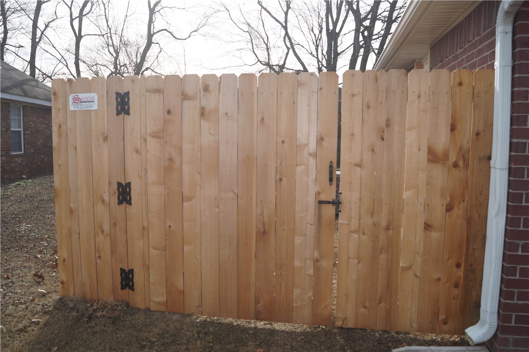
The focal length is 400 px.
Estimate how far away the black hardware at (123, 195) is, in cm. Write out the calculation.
Opposite edges: (128, 181), (128, 205)
Real size ≈ 18.2 cm
Size in pixels = 205 − 181 = 24 px
Distance from the camera = focal length × real size ÷ size in pixels = 400 × 18.2 ÷ 24 = 303.3 cm
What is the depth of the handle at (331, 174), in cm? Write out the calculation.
Opposite edges: (331, 161), (331, 185)
Real size ≈ 17.0 cm
Size in pixels = 185 − 161 = 24 px
Distance from the camera = focal length × real size ÷ size in pixels = 400 × 17.0 ÷ 24 = 283.3 cm
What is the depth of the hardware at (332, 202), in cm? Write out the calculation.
Opposite edges: (317, 202), (341, 202)
Real size ≈ 16.8 cm
Size in pixels = 341 − 317 = 24 px
Distance from the camera = focal length × real size ÷ size in pixels = 400 × 16.8 ÷ 24 = 280.0 cm
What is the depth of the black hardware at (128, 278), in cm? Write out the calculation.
Opposite edges: (130, 268), (131, 290)
Real size ≈ 17.5 cm
Size in pixels = √((131 − 130)² + (290 − 268)²) = 22 px
Distance from the camera = focal length × real size ÷ size in pixels = 400 × 17.5 ÷ 22 = 318.2 cm
